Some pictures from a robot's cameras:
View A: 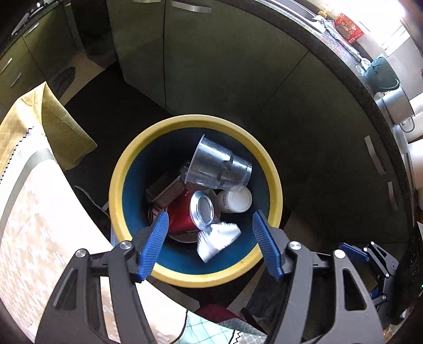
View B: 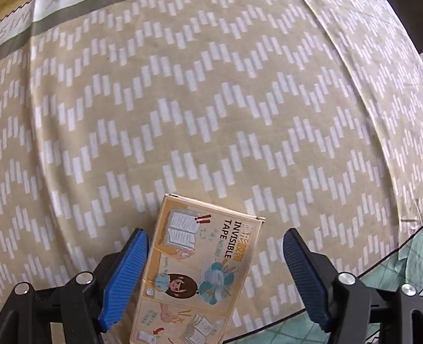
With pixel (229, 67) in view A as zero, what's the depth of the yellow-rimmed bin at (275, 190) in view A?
-16 cm, approximately.
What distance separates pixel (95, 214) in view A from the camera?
68 cm.
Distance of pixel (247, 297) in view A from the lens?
About 76 cm.
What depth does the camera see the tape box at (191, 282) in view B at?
About 11 cm from the camera.
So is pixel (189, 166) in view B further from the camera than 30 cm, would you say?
Nope.
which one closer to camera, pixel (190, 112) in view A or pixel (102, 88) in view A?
Closer: pixel (190, 112) in view A
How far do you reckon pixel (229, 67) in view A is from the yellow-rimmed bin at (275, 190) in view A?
Looks like 36 cm.
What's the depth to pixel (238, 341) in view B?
I'd say 13 cm.
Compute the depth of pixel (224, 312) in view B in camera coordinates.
Depth: 12 cm.
